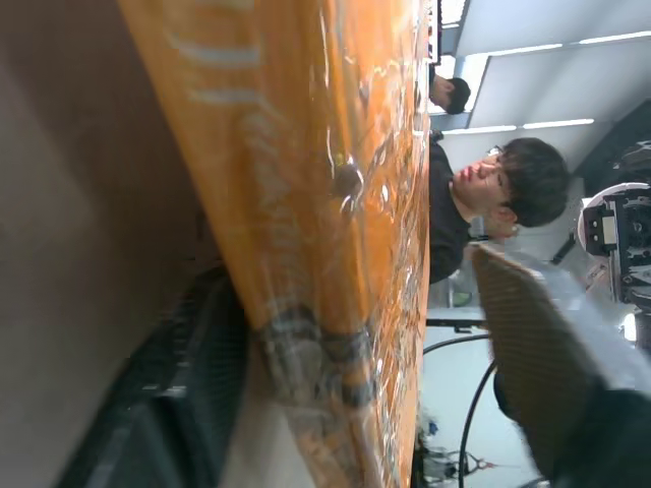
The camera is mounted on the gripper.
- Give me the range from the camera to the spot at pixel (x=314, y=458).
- 9.1 centimeters.
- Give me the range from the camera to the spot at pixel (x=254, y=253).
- 6.3 centimeters.
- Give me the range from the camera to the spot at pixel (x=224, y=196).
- 6.0 centimeters.
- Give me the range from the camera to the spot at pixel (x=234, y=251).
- 6.4 centimeters.
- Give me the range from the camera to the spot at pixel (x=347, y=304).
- 6.5 centimeters.
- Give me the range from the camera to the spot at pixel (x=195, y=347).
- 6.5 centimeters.
